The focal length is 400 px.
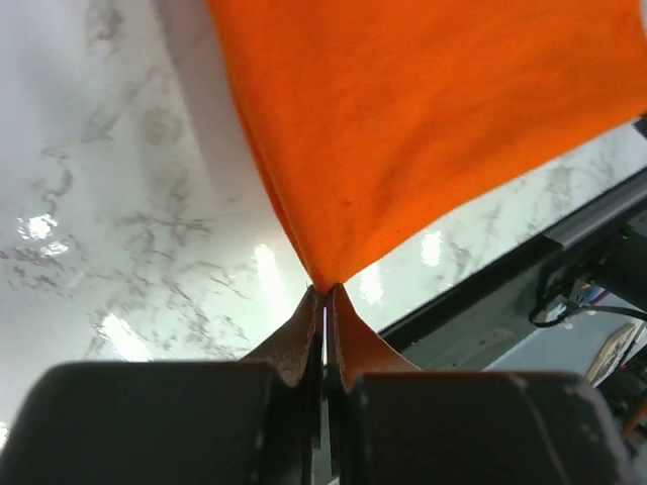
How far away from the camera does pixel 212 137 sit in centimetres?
13.7

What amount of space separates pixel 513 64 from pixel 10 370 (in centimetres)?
24.4

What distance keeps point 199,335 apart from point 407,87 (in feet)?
0.466

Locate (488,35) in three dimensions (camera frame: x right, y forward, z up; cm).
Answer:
(7.1, 17.4, 9.2)

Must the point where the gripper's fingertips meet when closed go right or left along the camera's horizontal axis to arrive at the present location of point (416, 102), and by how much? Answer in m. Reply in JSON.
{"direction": "right", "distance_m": 0.039}

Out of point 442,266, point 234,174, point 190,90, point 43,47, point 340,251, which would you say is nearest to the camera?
point 43,47

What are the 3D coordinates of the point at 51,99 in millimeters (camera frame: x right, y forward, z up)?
(-76, 107, 40)

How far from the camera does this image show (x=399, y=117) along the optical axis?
0.170 m

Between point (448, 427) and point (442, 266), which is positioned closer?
point (448, 427)

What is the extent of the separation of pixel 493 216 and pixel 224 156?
192 millimetres

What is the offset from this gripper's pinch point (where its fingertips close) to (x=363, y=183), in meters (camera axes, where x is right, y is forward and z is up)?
(0.016, 0.023, 0.045)

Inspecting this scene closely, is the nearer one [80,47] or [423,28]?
[80,47]

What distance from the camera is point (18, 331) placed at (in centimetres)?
13.4

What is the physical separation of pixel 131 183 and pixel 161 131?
0.020 m

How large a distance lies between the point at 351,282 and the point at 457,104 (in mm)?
104

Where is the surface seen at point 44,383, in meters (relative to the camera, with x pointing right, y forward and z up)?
(-0.024, 0.033, -0.012)

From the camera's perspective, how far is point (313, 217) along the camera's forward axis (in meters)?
0.164

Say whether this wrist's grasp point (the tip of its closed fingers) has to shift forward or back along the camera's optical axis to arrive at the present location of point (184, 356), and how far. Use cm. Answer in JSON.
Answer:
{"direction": "forward", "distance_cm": 3.1}

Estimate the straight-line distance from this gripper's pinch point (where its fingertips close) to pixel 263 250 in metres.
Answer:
0.040

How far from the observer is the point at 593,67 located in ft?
0.681

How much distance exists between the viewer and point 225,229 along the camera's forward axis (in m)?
0.159

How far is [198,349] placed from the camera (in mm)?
183

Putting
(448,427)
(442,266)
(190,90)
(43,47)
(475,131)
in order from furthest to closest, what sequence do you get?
(442,266) > (475,131) > (190,90) > (43,47) > (448,427)

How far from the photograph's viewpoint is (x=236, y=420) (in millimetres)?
31

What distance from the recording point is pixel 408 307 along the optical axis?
0.265 meters

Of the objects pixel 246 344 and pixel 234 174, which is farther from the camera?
pixel 246 344

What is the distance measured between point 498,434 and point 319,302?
0.313 ft
